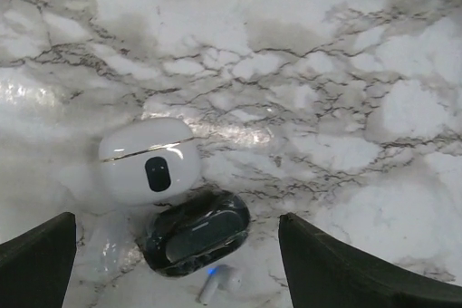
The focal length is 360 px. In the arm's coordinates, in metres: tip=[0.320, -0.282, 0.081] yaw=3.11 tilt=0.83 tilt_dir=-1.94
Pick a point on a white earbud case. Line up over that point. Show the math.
White earbud case: pixel (149, 158)
Going straight down, the gripper lands at: (153, 203)
Offset right in the image ~ -0.003 m
Offset up in the image ~ 0.024 m
Image right, in the arm's axes = (cos(yaw), sin(yaw)) = (cos(3.11), sin(3.11)) = (-1.000, 0.032)
Image up, in the arm's axes = (-sin(yaw), cos(yaw)) = (-0.032, -1.000)
Move = offset right * image right + offset up * image up = -0.003 * (-1.000, 0.032) + 0.024 * (-0.032, -1.000) = (0.002, -0.024) m
Goal = tip + move = (0.320, -0.282) + (0.002, -0.024) = (0.322, -0.306) m
Length of the move = sqrt(0.002**2 + (-0.024)**2) = 0.024 m
Lined up to begin with (within 0.02 m)? 0.024 >= 0.02, so no
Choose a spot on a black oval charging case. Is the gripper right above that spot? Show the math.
Black oval charging case: pixel (195, 231)
Going straight down, the gripper lands at: (153, 203)
Offset right in the image ~ 0.023 m
Offset up in the image ~ -0.016 m
Image right, in the arm's axes = (cos(yaw), sin(yaw)) = (cos(3.11), sin(3.11)) = (-1.000, 0.032)
Image up, in the arm's axes = (-sin(yaw), cos(yaw)) = (-0.032, -1.000)
Move = offset right * image right + offset up * image up = 0.023 * (-1.000, 0.032) + (-0.016) * (-0.032, -1.000) = (-0.022, 0.017) m
Goal = tip + move = (0.320, -0.282) + (-0.022, 0.017) = (0.298, -0.265) m
Length of the move = sqrt((-0.022)**2 + 0.017**2) = 0.028 m
Lined up (within 0.02 m)? 0.028 >= 0.02, so no
